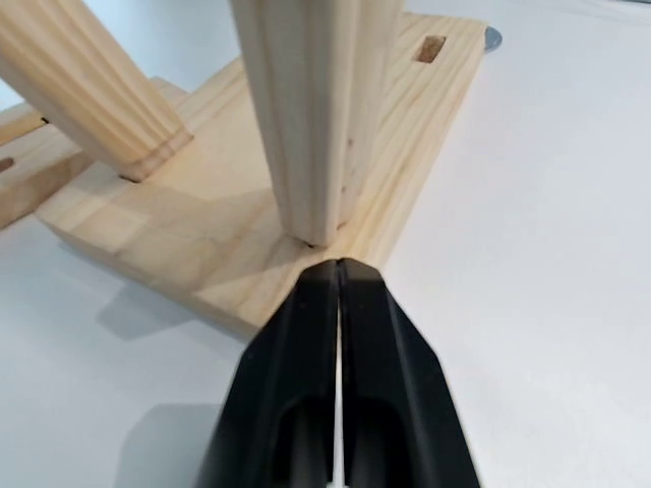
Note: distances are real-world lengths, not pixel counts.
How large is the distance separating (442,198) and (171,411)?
0.462ft

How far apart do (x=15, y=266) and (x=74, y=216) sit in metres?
0.048

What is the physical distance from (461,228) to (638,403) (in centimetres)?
8.3

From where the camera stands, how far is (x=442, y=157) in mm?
168

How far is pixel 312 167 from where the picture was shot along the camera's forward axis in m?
0.076

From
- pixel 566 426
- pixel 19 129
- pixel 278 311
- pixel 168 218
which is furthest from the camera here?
pixel 19 129

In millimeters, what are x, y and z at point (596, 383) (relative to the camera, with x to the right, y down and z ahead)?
(87, 41, 100)

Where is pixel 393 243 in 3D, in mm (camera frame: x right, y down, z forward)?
(26, -6, 131)

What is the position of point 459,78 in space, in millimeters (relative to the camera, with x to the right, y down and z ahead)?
(69, -98, 169)

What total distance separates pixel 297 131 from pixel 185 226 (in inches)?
2.97

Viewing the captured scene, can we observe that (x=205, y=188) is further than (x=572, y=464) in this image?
Yes

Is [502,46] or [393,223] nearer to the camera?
[393,223]

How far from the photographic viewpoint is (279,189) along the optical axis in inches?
3.55

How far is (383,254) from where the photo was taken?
0.124 metres

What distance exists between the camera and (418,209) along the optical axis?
145 mm

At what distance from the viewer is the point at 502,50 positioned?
0.752ft

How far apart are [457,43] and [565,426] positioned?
202 millimetres

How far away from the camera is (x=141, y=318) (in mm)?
122

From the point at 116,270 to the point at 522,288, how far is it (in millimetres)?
166

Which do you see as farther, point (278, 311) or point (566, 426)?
point (566, 426)

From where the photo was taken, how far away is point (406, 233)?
13.8 cm

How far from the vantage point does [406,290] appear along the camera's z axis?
121mm

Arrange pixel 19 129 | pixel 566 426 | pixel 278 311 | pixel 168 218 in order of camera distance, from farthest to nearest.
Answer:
pixel 19 129
pixel 168 218
pixel 566 426
pixel 278 311
